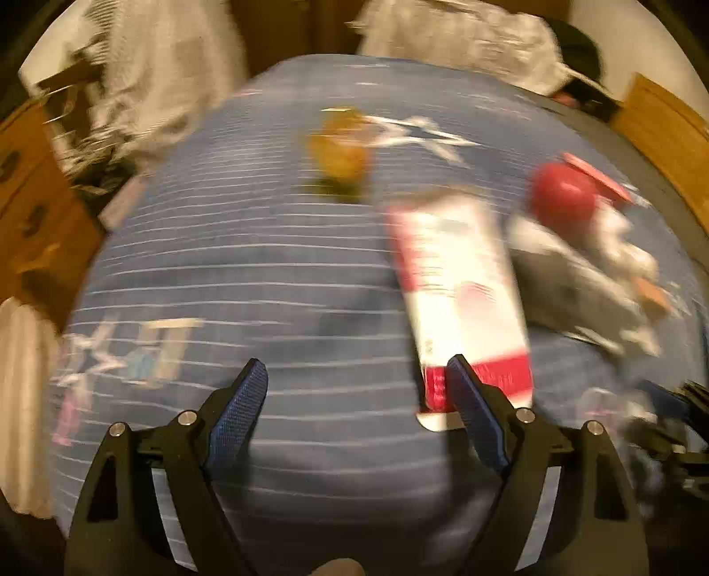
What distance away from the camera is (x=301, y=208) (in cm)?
18.3

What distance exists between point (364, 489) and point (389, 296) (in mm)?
95

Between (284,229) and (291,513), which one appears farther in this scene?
(284,229)

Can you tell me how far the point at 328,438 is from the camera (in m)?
0.100

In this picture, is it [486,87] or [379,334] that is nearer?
[379,334]

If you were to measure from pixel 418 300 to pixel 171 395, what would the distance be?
0.412ft

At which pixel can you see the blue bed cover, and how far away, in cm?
(266, 275), 14.7 cm

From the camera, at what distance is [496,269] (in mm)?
124

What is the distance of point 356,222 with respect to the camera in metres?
0.176

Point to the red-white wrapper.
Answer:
(461, 284)

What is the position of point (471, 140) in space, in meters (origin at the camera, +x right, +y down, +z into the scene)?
(0.147, -0.198, 0.287)

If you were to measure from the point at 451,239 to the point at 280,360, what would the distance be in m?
0.103

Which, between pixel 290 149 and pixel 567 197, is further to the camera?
pixel 290 149

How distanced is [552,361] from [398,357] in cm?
9.0

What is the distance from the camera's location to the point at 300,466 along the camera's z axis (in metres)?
0.092

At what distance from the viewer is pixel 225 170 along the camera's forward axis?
21.6 centimetres

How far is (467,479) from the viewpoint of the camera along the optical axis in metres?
0.090

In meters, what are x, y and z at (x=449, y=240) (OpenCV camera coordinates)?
(0.047, -0.027, 0.132)

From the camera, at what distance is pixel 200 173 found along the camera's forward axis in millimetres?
216
